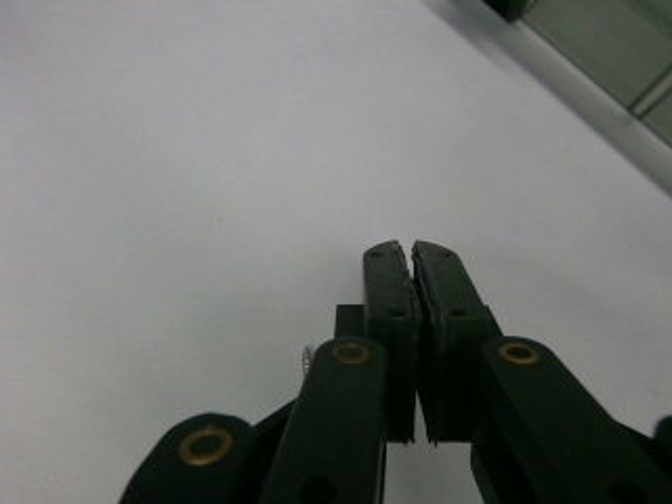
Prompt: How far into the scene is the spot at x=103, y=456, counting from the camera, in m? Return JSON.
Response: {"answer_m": 0.13}

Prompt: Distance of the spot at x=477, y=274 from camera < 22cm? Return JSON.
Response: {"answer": true}

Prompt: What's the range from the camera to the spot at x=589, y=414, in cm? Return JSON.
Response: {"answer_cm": 5}

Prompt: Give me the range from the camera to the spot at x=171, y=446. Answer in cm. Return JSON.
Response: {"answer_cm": 6}

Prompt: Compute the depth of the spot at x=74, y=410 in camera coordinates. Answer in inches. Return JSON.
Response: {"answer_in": 5}

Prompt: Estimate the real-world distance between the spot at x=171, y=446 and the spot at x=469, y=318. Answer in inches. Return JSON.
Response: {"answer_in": 2}

